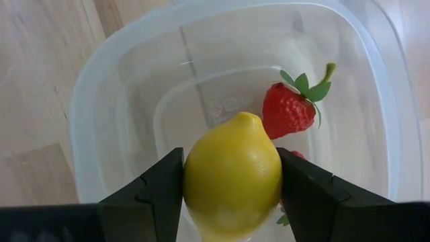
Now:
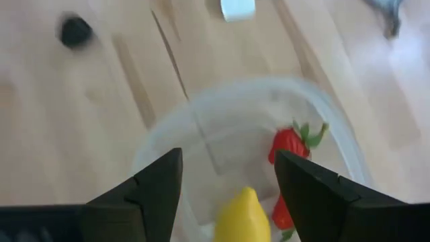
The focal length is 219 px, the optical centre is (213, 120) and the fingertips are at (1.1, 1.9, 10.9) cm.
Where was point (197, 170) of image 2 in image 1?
[181, 118]
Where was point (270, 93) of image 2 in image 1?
[290, 21]
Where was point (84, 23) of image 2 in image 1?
out of view
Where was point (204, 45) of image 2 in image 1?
out of view
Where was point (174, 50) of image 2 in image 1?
out of view
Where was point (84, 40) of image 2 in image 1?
out of view
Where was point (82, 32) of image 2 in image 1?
out of view
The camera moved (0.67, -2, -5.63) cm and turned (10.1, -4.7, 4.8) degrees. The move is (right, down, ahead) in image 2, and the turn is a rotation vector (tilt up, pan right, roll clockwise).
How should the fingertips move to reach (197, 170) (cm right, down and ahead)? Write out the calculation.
Same point in image 1: (181, 118)
Lens distortion: small
Without the rotation = (181, 118) rotated by (-10.1, 4.7, -4.8) degrees = (200, 159)
Disparity in y = 159 − 170 = -11 px
Pixels from centre = 159 − 120 = 39 px
Depth = (focal length × move down − pixels from centre × move ahead) / disparity = (219 × (-2) − 39 × (-5.63)) / (-11) = (-438 − (-219.57)) / (-11) = -218.43 / (-11) = 19.9 cm
Right of the camera = (x − centre x) × depth / focal length = (197 − 213) × 19.9 / 219 = -1.5 cm
Down from the camera = (y − centre y) × depth / focal length = (170 − 120) × 19.9 / 219 = 4.5 cm
Offset = (right, down, depth) − fingertips = (-1.5, 4.5, 19.9) − (1.1, 1.9, 10.9) = (-2.6, 2.6, 9.0) cm
Between the fingers? no
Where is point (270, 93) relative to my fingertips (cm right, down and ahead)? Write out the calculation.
Same point in image 1: (290, 21)
Lens distortion: small
Without the rotation = (290, 21) rotated by (-10.1, 4.7, -4.8) degrees = (298, 56)
Disparity in y = 56 − 93 = -37 px
Pixels from centre = 56 − 120 = -64 px
Depth = (focal length × move down − pixels from centre × move ahead) / disparity = (219 × (-2) − (-64) × (-5.63)) / (-37) = (-438 − 360.32) / (-37) = -798.32 / (-37) = 21.6 cm
Right of the camera = (x − centre x) × depth / focal length = (270 − 213) × 21.6 / 219 = 5.6 cm
Down from the camera = (y − centre y) × depth / focal length = (93 − 120) × 21.6 / 219 = -2.7 cm
Offset = (right, down, depth) − fingertips = (5.6, -2.7, 21.6) − (1.1, 1.9, 10.9) = (4.5, -4.6, 10.7) cm
Between the fingers? no
